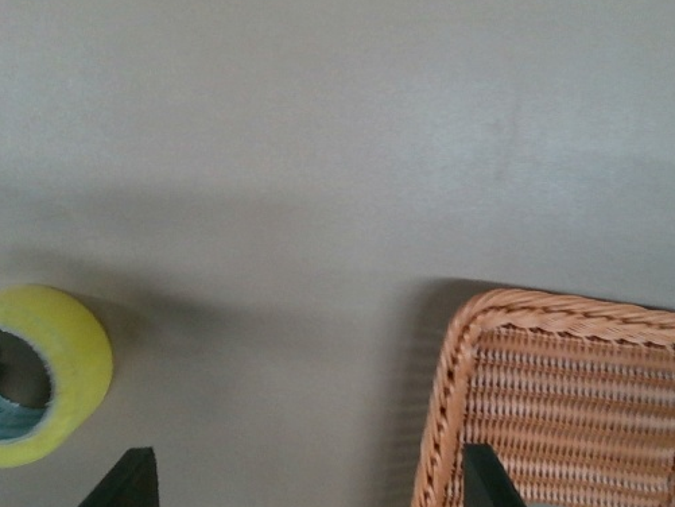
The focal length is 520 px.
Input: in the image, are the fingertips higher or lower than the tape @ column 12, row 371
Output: Lower.
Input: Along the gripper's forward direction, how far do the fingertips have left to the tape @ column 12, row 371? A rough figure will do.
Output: 7 inches.
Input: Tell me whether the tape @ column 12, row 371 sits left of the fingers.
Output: Yes.
